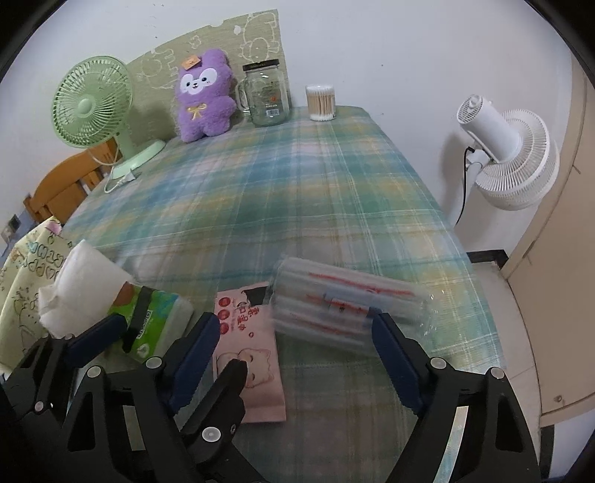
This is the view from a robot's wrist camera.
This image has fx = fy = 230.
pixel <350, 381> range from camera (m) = 0.113
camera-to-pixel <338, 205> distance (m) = 0.211
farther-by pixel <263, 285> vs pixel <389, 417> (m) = 0.066
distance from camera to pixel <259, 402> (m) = 0.104
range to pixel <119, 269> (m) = 0.166
